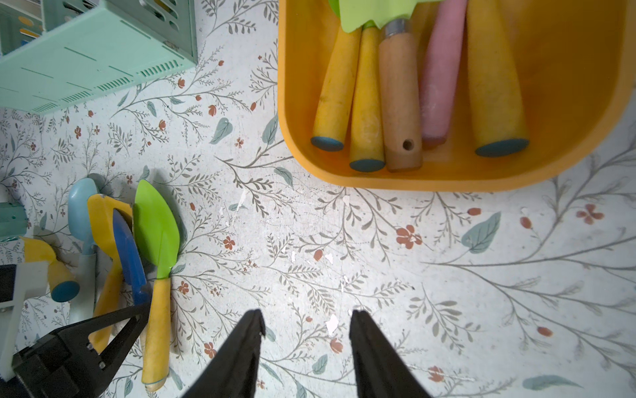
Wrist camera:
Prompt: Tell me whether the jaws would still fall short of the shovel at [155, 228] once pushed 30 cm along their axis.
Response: no

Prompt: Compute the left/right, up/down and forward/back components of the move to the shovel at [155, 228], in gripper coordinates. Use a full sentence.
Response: It's 18.5 cm to the left, 6.5 cm down and 15.8 cm forward in the gripper's frame.

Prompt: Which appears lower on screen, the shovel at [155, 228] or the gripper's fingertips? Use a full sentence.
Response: In the image, the gripper's fingertips appear lower than the shovel at [155, 228].

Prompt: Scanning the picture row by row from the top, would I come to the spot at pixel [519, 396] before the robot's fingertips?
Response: No.

